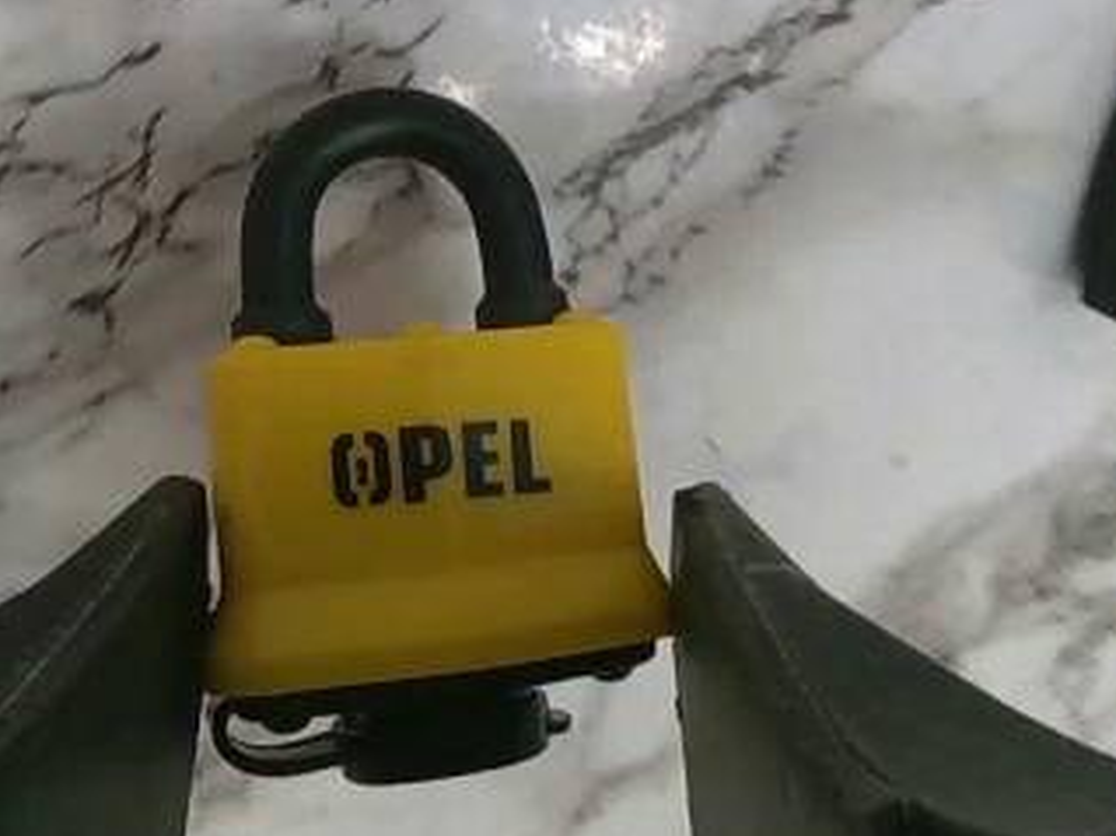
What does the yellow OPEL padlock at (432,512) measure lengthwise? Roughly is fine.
73 mm

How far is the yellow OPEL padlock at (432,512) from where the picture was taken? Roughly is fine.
135 mm

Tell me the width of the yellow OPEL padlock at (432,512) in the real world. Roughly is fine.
43 mm

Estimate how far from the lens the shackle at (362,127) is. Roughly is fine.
150 mm

